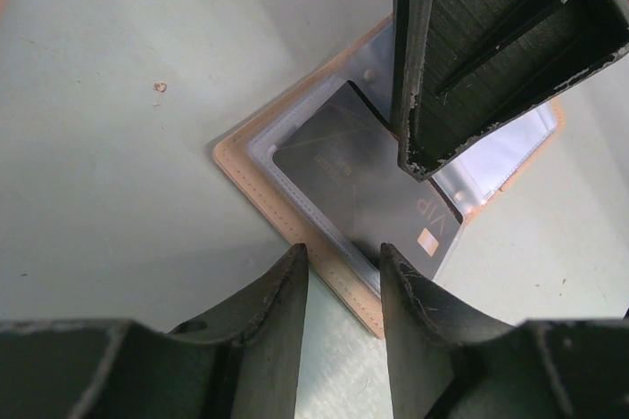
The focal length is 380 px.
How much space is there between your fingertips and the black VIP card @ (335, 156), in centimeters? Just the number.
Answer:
3.9
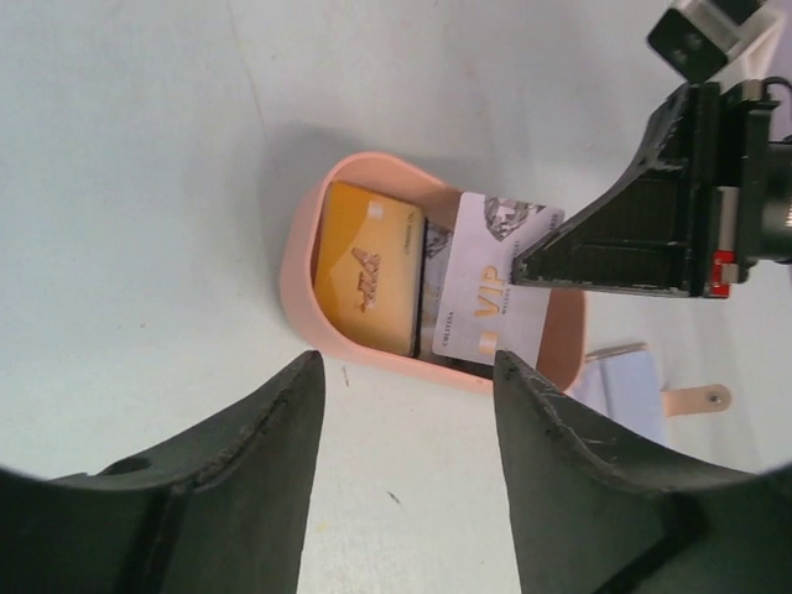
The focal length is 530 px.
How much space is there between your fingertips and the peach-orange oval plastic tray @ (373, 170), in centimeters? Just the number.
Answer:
15.4
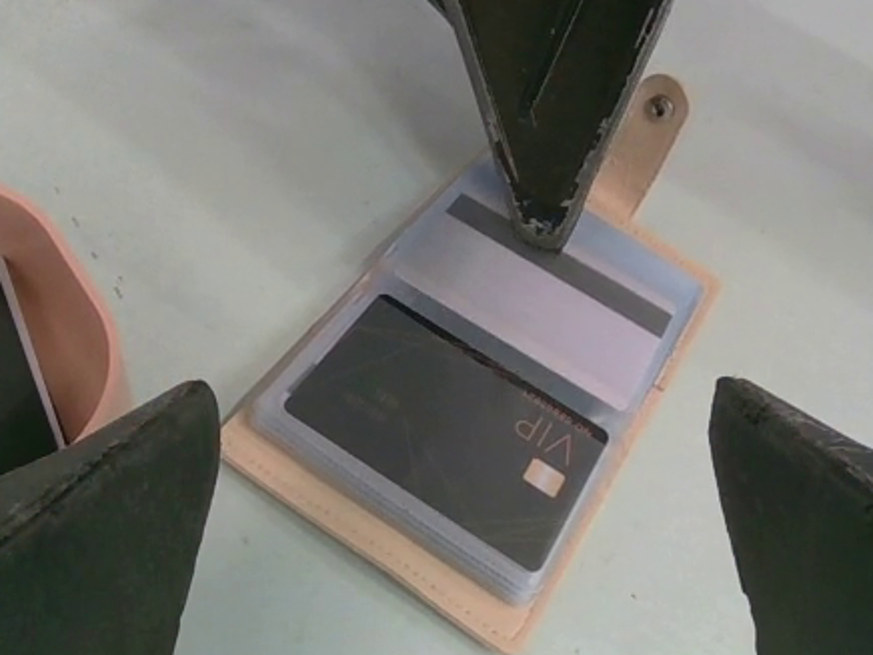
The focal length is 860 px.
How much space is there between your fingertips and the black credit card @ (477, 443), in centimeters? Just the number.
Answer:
10.6
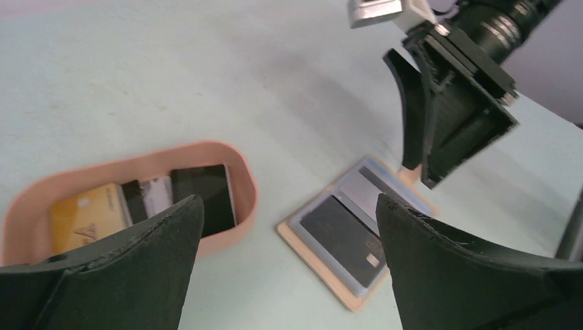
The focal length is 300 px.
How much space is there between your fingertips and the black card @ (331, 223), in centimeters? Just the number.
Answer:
15.5
